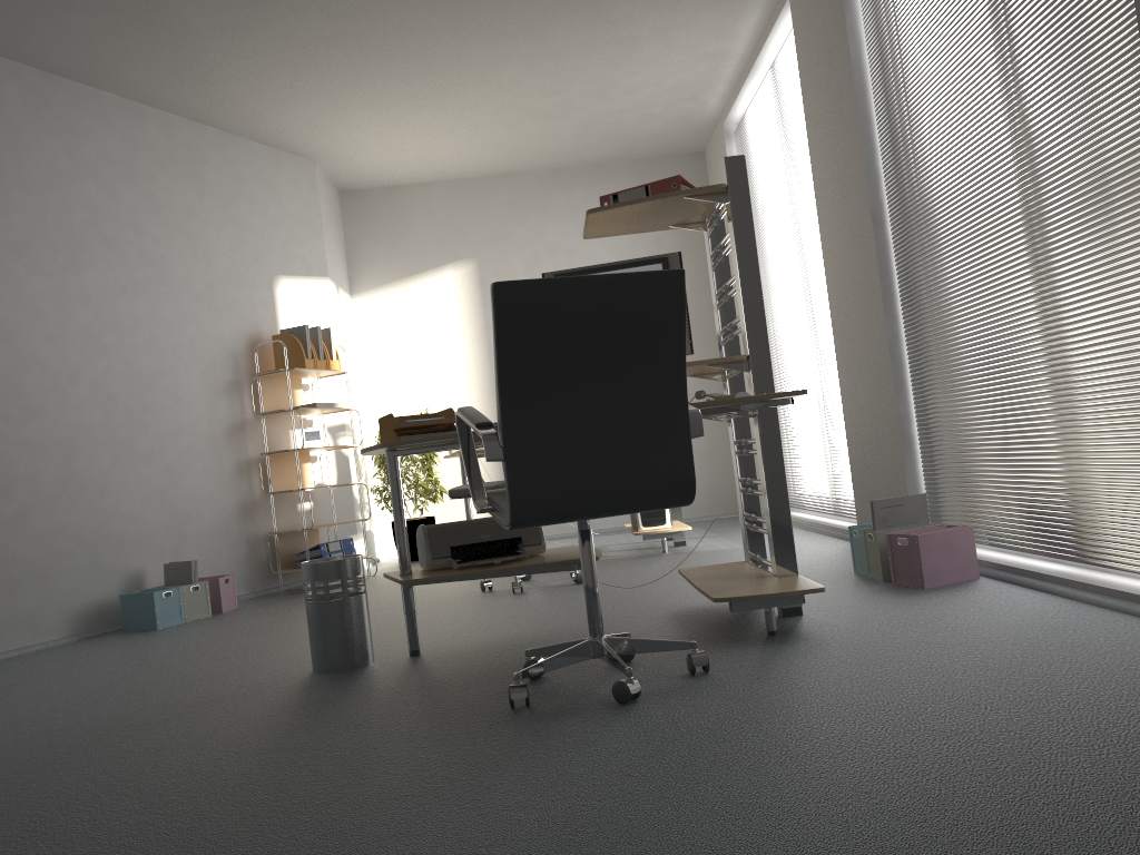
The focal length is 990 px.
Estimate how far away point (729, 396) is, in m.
3.186
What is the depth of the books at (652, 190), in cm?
361.6
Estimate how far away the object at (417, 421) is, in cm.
360.0
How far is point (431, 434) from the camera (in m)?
3.587
